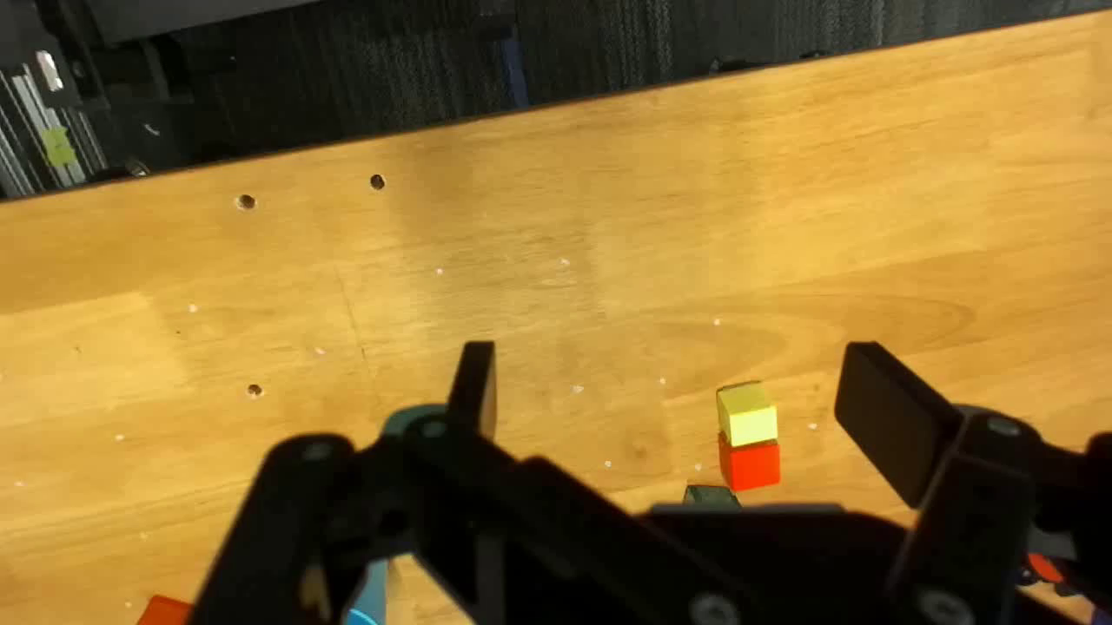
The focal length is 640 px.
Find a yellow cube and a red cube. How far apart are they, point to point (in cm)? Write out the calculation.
Yellow cube: pixel (748, 416), depth ~ 46.8 cm
Red cube: pixel (750, 467), depth ~ 48.8 cm
Gap across the image ~ 4.3 cm
Depth gap = 48.8 - 46.8 = 2.0 cm
Straight-line distance = sqrt(gap across the image**2 + depth gap**2) = sqrt(4.3**2 + 2.0**2) = 4.7 cm
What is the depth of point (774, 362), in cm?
48.0
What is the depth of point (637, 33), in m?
1.029
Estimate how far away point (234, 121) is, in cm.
102.4
